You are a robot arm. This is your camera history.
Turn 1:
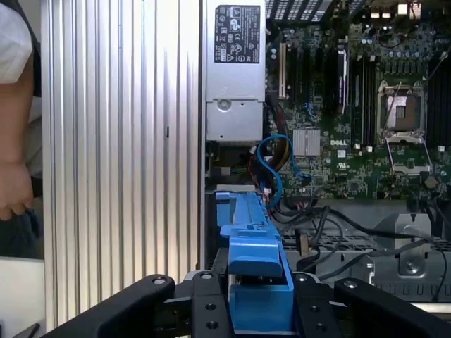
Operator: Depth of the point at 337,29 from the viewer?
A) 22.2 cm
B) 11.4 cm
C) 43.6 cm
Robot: C)
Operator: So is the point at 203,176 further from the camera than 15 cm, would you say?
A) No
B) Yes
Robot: B)
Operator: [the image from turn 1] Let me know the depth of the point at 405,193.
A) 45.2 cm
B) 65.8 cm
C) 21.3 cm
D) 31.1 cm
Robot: A)
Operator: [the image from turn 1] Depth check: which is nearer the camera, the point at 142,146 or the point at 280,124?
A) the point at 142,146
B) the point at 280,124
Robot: B)
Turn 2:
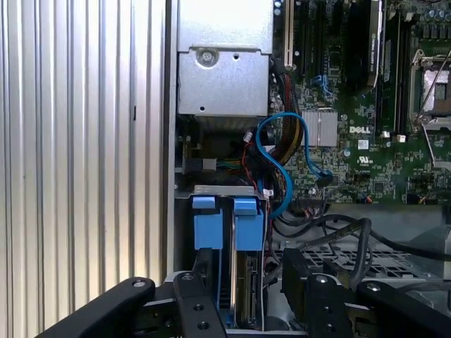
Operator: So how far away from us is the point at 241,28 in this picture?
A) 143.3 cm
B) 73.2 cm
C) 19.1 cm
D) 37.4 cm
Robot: C)
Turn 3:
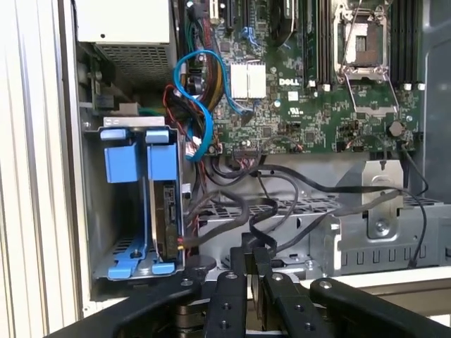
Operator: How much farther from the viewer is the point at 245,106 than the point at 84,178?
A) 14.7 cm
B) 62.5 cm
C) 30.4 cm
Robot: A)
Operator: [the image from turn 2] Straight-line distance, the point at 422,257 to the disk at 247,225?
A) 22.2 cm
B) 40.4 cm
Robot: A)
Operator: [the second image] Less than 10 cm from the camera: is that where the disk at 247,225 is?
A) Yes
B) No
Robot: B)
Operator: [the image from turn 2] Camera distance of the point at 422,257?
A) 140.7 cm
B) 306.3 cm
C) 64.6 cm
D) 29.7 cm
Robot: D)
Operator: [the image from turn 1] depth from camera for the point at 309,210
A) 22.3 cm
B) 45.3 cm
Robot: B)
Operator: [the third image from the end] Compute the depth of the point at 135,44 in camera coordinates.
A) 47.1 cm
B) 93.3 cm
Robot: A)
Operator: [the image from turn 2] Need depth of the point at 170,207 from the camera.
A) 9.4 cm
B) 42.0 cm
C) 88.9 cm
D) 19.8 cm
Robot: D)
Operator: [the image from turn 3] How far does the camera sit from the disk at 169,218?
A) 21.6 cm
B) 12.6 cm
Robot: A)
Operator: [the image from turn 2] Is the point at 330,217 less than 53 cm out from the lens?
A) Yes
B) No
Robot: A)
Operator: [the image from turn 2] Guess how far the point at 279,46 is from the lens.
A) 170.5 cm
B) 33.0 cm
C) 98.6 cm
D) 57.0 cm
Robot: B)
